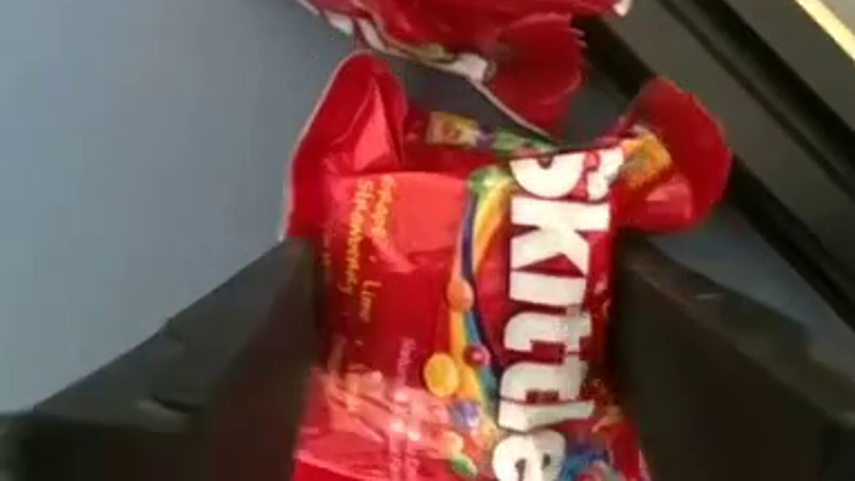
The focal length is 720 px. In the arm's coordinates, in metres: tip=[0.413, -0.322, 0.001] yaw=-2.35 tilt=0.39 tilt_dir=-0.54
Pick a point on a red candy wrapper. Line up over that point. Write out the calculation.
Red candy wrapper: at (466, 428)
Going straight down, the gripper lands at: (464, 263)
Gap right in the picture ≈ 0.001 m
Gap up in the picture ≈ -0.018 m
Picture right, in the arm's axes = (cos(yaw), sin(yaw)) = (cos(-2.35), sin(-2.35)) = (-0.703, -0.711)
Picture up, in the arm's axes = (-sin(yaw), cos(yaw)) = (0.711, -0.703)
Move = gap right × picture right + gap up × picture up = 0.001 × (-0.703, -0.711) + (-0.018) × (0.711, -0.703) = (-0.014, 0.012) m
Target = tip + move = (0.413, -0.322) + (-0.014, 0.012) = (0.399, -0.310) m
Distance to move = √((-0.014)² + 0.012²) = 0.018 m
Lined up before moving (within 0.02 m)? 0.018 < 0.02, so yes
